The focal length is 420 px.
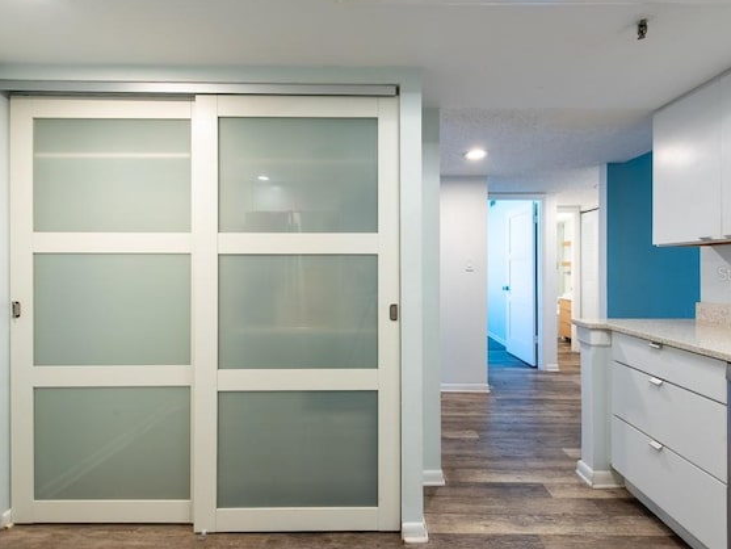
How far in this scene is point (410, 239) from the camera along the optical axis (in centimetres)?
203

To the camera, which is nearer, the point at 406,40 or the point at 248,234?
the point at 406,40

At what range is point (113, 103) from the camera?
211cm

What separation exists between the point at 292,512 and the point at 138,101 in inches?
85.8

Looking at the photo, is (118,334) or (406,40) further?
(118,334)

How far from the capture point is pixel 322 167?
211 centimetres

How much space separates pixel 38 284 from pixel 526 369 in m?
5.06

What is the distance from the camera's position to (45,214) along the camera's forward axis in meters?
2.13

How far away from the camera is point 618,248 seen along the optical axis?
3935 mm

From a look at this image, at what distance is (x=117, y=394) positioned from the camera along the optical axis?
213 centimetres

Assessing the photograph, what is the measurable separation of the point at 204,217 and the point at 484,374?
11.4 ft

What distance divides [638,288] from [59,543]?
4619mm

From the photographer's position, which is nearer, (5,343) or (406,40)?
(406,40)

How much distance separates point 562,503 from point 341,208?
2015mm

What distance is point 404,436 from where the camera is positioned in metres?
2.04

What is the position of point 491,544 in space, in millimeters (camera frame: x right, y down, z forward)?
(594, 1268, 1955)

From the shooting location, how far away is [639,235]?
3.92 metres

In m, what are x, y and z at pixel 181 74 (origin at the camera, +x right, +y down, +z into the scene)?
(-0.89, -0.97, 2.04)

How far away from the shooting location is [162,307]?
2138mm

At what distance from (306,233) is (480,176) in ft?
9.65

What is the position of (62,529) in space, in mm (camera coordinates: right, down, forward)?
(-1487, 1253, 2092)
